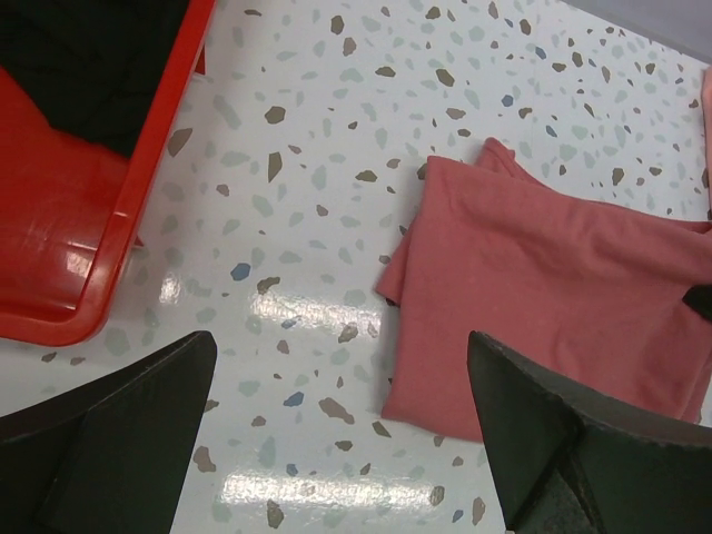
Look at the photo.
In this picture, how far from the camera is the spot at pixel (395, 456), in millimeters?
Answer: Close to 336 mm.
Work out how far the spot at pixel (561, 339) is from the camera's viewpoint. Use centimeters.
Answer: 37.2 cm from the camera.
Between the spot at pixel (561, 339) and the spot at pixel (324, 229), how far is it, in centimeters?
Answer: They're about 22.4 cm apart.
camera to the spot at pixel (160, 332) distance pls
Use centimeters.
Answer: About 30.3 cm from the camera.
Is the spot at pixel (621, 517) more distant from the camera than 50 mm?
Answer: Yes
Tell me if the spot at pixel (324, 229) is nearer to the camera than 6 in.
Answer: No
